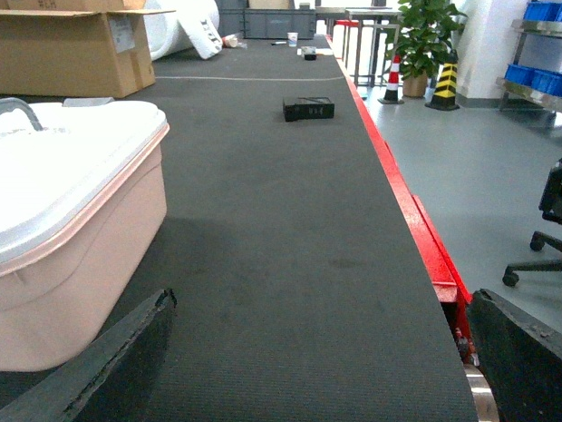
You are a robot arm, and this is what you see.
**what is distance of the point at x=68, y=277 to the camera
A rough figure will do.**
283 millimeters

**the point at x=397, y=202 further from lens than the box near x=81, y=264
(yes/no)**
Yes

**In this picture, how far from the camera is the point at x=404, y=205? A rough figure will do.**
579 millimeters

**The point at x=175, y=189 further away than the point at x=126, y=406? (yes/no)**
Yes

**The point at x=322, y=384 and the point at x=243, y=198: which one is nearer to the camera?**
The point at x=322, y=384

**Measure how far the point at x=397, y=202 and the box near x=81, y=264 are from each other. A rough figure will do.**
454 millimeters

